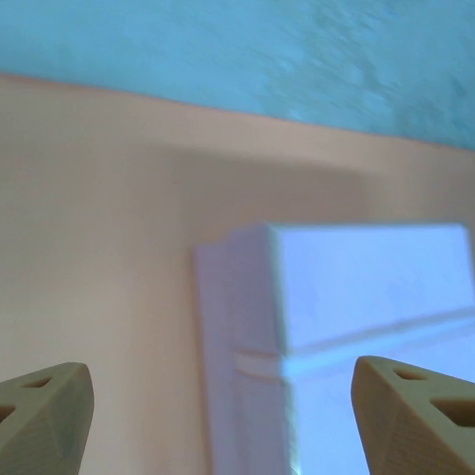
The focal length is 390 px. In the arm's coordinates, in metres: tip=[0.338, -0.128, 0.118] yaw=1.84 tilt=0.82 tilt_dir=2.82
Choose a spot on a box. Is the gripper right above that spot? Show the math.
Box: at (368, 287)
Where the gripper would land: (105, 344)
Error right in the picture ~ 0.100 m
Error up in the picture ~ 0.026 m
Picture right, in the arm's axes = (cos(yaw), sin(yaw)) = (cos(1.84), sin(1.84)) = (-0.266, 0.964)
Picture up, in the arm's axes = (-sin(yaw), cos(yaw)) = (-0.964, -0.266)
Move = error right * picture right + error up * picture up = 0.100 * (-0.266, 0.964) + 0.026 * (-0.964, -0.266) = (-0.052, 0.089) m
New position = tip + move = (0.338, -0.128) + (-0.052, 0.089) = (0.286, -0.039) m
Length of the move = sqrt((-0.052)**2 + 0.089**2) = 0.103 m
Lined up (within 0.02 m)? 0.103 >= 0.02, so no
